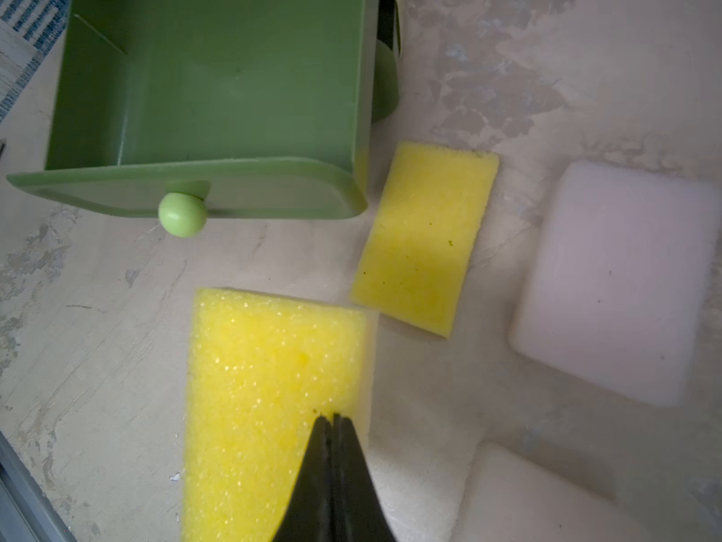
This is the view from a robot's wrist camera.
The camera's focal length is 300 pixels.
(1) What's nearer the camera in this picture, the yellow sponge @ column 261, row 375 or the point at column 539, row 298?
[A] the point at column 539, row 298 [B] the yellow sponge @ column 261, row 375
Solution: [B]
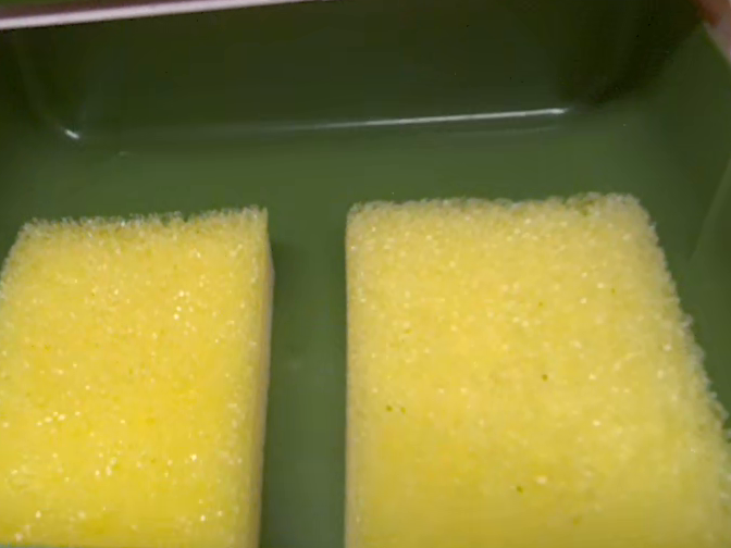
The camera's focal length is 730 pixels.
(2) What's nearer the camera in this picture, the sponges @ column 96, row 387 or the point at column 636, row 81?
[A] the sponges @ column 96, row 387 [B] the point at column 636, row 81
Solution: [A]
